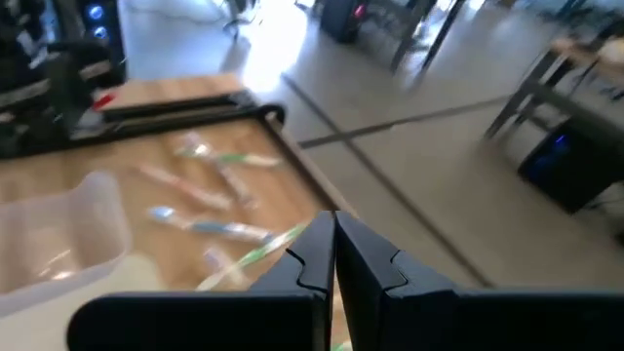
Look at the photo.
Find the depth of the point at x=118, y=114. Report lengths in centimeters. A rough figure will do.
58

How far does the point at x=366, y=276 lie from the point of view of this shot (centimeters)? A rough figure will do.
7

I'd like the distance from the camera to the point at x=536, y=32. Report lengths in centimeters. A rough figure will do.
451

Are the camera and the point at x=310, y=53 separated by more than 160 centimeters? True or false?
true

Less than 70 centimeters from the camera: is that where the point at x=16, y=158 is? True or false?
true

